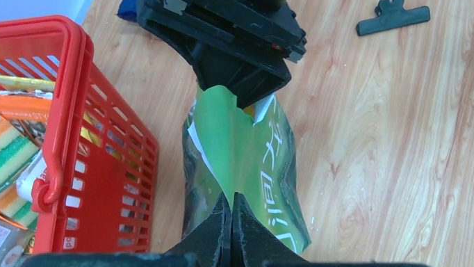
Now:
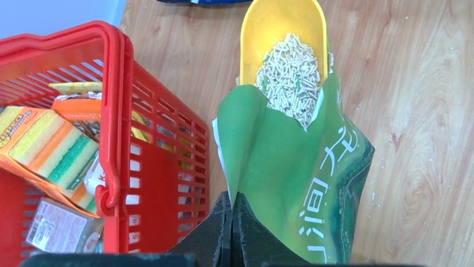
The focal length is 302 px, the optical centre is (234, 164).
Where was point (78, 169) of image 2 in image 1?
[10, 171]
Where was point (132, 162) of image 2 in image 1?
[78, 162]
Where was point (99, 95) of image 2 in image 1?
[48, 94]
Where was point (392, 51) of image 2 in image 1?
[332, 91]
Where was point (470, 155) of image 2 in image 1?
[394, 187]
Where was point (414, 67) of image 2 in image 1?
[350, 107]
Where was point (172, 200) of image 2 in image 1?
[114, 210]
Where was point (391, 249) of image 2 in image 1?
out of view
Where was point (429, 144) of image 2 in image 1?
[361, 175]
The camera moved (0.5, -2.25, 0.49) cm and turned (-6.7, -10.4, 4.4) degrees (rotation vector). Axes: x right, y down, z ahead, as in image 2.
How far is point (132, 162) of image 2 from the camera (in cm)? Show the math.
Match in image 1: (78, 162)
Lens distortion: small
Without the rotation = (78, 162) rotated by (6.7, 10.4, -4.4) degrees = (141, 137)
Parallax in y = 137 - 162 = -25 px
Pixels from centre = 137 - 164 = -27 px
Depth = (focal length · move down - pixels from centre · move ahead) / parallax = (302 · (-2.25) - (-27) · 0.49) / (-25) = (-679.5 - (-13.23)) / (-25) = -666.27 / (-25) = 26.7 cm
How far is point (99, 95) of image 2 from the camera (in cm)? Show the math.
Match in image 1: (48, 94)
Lens distortion: small
Without the rotation = (48, 94) rotated by (6.7, 10.4, -4.4) degrees = (107, 76)
Parallax in y = 76 - 95 = -19 px
Pixels from centre = 76 - 164 = -88 px
Depth = (focal length · move down - pixels from centre · move ahead) / parallax = (302 · (-2.25) - (-88) · 0.49) / (-19) = (-679.5 - (-43.12)) / (-19) = -636.38 / (-19) = 33.5 cm
